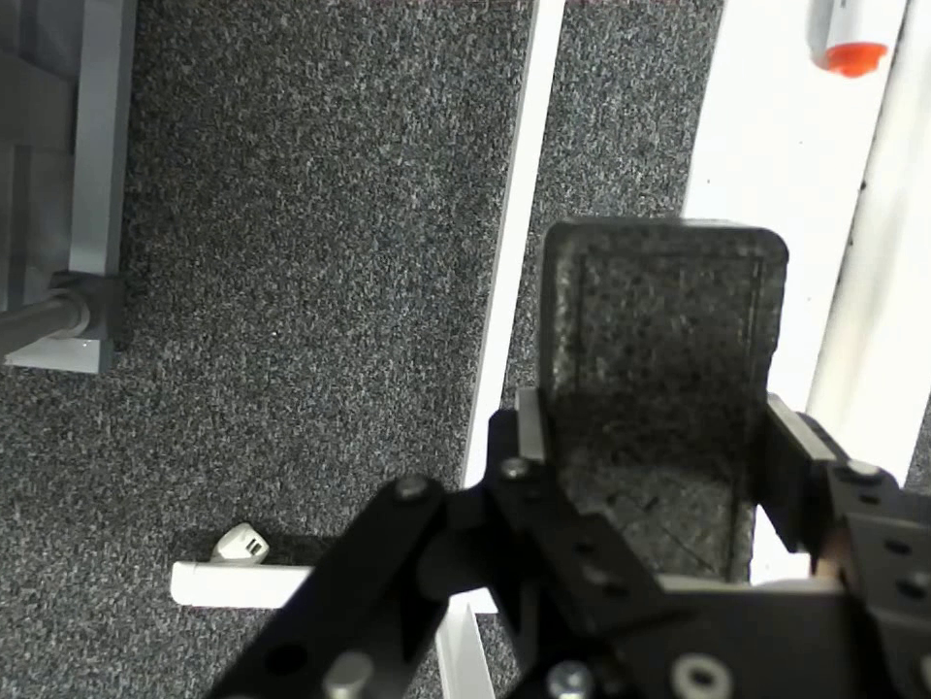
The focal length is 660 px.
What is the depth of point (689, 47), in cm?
98.7
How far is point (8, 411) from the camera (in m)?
0.891
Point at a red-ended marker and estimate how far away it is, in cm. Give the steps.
Location: (862, 30)
Endpoints: (828, 31), (892, 41)
Apparent size = sqrt((892 - 828)^2 + (41 - 31)^2) = 65 px
True size: about 2.0 cm
Depth = focal length * true size / apparent size = 660 * 2.0 / 65 = 20.3 cm
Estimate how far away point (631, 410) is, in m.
0.152
